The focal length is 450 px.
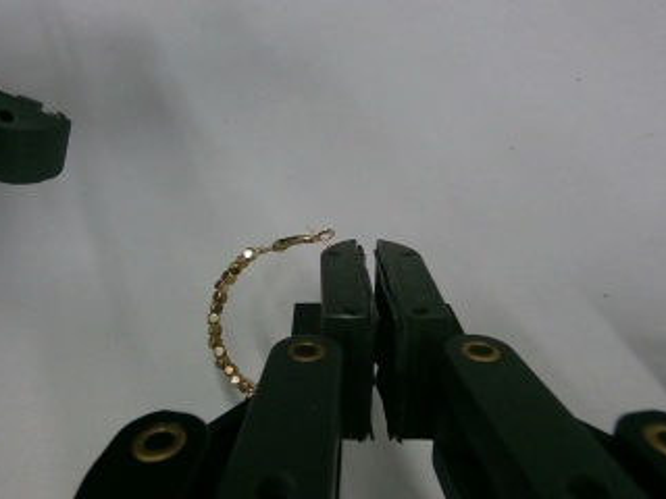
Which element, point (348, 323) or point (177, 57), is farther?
point (177, 57)

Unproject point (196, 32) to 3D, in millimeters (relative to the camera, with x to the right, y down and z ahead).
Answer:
(-64, -102, 211)

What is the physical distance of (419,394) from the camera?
0.07 meters

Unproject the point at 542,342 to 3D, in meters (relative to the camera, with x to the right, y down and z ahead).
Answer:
(0.059, 0.026, 0.127)

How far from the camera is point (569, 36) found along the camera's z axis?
0.636ft

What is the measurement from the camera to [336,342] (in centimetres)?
7.5

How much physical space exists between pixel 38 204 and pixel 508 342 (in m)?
0.17

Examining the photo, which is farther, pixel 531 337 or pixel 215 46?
pixel 215 46

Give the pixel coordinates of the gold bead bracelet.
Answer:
[232,312]

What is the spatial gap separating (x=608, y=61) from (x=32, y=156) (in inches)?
8.15

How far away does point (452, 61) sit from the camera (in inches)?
7.49

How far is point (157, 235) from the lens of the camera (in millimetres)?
154

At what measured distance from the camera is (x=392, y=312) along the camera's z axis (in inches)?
3.20

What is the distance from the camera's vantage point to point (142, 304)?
0.14 meters

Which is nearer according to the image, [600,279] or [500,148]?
[600,279]

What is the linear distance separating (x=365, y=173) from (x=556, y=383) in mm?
89

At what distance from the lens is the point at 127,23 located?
21.9 centimetres
